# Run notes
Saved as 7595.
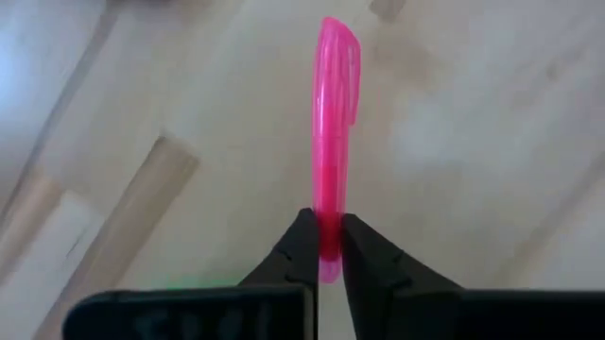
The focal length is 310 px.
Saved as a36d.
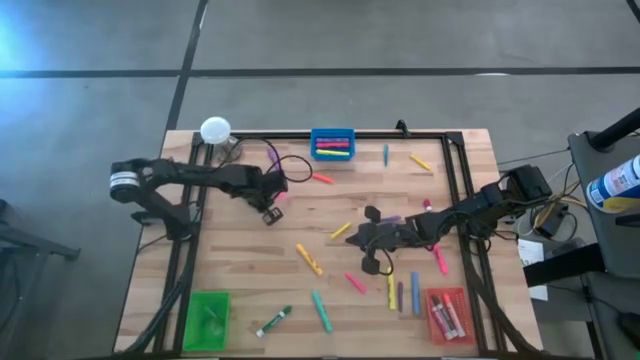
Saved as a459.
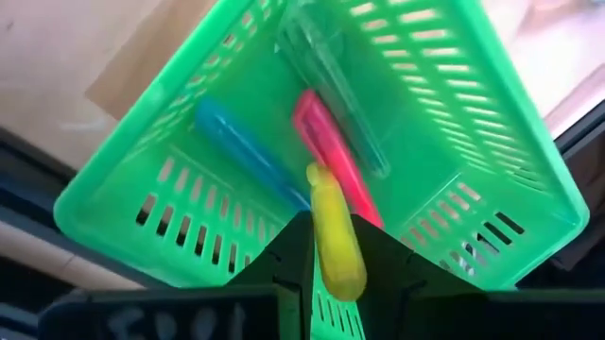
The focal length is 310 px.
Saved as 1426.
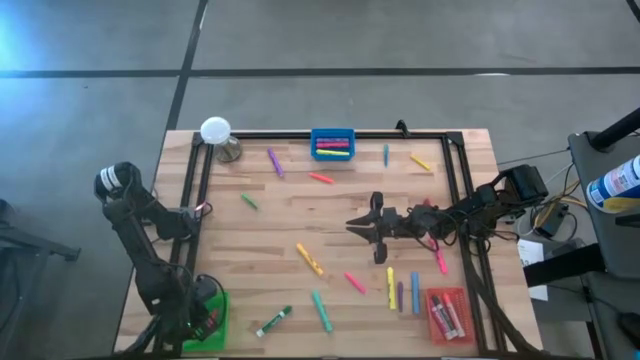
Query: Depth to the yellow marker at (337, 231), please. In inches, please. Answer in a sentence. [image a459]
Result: Measured from the camera, the yellow marker at (337, 231) is 3.4 in away.
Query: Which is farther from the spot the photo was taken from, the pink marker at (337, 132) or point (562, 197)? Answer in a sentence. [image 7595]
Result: As for the pink marker at (337, 132) and point (562, 197), the farther away is point (562, 197).
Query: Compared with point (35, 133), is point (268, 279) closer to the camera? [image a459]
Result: Yes
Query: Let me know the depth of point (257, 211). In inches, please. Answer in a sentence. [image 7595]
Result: Point (257, 211) lies at roughly 5.3 in from the camera.
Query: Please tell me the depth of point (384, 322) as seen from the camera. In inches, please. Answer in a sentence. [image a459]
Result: From the lens, point (384, 322) is about 2.7 in away.
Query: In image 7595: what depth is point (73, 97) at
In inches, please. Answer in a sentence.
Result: The distance from the camera to point (73, 97) is 5.3 in.
